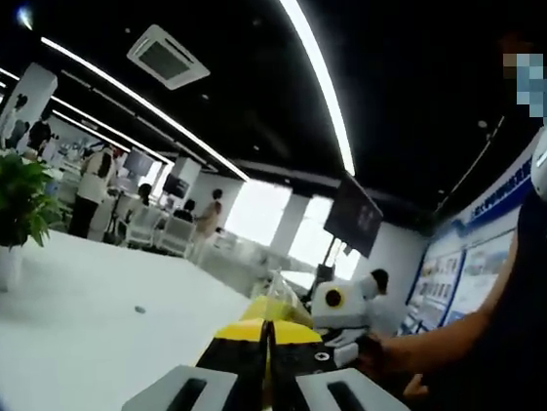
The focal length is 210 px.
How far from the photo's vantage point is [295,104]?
247.1 centimetres

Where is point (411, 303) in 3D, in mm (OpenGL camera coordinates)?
(2677, -1790, -2970)

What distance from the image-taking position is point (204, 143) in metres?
4.367

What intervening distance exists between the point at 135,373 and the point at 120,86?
13.364ft

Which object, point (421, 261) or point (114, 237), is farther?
point (421, 261)

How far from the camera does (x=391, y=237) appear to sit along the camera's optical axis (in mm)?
4091

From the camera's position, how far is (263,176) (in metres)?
5.793

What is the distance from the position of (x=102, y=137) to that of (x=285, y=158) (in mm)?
5937

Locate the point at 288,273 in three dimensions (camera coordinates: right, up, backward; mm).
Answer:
(204, -935, -2729)

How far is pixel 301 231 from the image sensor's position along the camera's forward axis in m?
5.023

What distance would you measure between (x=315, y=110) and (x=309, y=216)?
10.008 ft

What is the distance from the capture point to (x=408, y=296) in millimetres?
3411

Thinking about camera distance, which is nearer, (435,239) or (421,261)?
(435,239)

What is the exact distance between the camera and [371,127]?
2.303 meters

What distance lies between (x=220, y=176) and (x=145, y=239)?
166.93 inches

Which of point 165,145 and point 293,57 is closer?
point 293,57

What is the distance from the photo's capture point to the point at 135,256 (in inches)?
34.91
